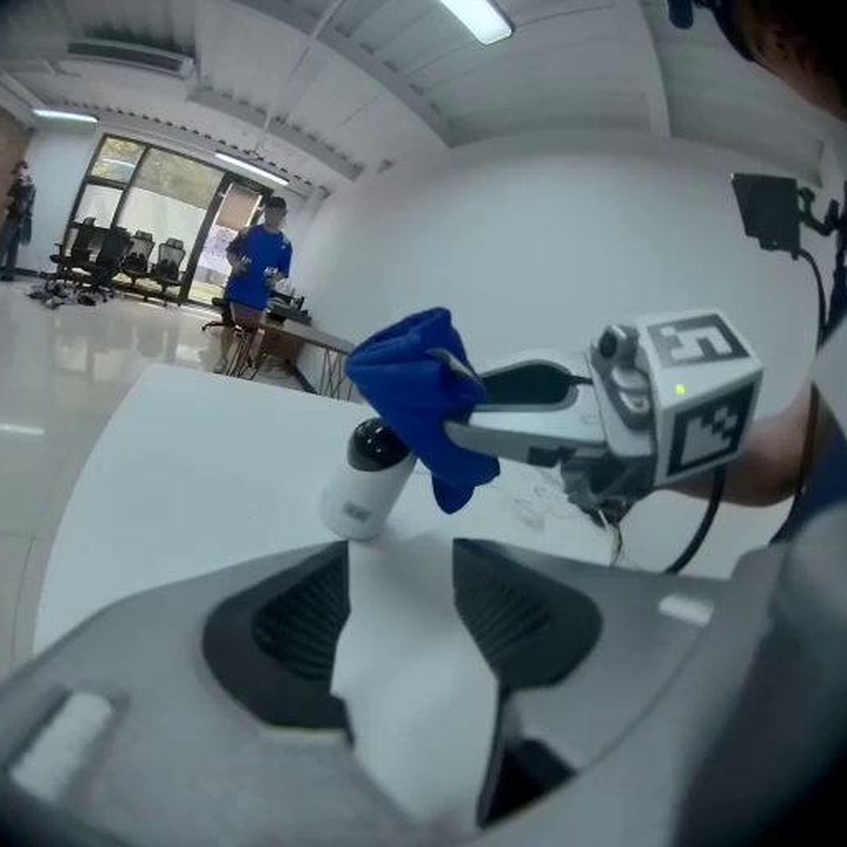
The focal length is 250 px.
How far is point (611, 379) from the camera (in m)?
0.11
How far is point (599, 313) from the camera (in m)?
0.80
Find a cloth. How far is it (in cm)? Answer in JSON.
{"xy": [424, 389], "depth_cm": 13.0}
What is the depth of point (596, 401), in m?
0.11
